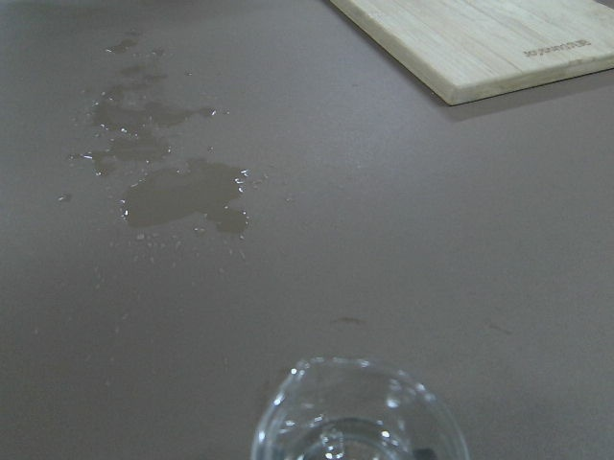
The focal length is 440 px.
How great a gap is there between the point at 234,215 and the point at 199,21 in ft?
0.956

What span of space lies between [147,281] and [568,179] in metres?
0.266

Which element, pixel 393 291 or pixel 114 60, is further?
pixel 114 60

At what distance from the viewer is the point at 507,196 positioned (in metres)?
0.277

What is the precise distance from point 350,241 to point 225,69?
0.222m

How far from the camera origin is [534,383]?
0.194 m

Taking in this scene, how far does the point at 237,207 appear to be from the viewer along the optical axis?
0.886ft

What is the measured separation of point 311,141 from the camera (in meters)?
0.316

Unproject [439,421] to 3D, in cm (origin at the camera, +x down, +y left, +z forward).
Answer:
(7.8, -5.3, 18.0)

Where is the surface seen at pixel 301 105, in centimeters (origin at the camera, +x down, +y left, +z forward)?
(-9.6, 0.5, 34.8)

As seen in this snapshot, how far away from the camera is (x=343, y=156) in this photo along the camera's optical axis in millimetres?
305

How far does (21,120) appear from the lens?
33.3cm

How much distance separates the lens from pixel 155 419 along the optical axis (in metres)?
0.183

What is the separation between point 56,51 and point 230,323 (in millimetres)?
350

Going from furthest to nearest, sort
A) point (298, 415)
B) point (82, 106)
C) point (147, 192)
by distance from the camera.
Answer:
point (82, 106)
point (147, 192)
point (298, 415)

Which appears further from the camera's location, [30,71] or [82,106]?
[30,71]

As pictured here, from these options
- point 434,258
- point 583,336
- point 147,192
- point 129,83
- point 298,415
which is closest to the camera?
point 298,415

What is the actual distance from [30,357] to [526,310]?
23.7 cm

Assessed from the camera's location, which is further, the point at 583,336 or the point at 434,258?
the point at 434,258

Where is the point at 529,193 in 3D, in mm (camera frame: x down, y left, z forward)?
(-22, -139, 280)

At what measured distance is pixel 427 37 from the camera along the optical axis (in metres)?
0.394

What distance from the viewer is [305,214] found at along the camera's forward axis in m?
0.266

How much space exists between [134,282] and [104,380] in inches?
2.11
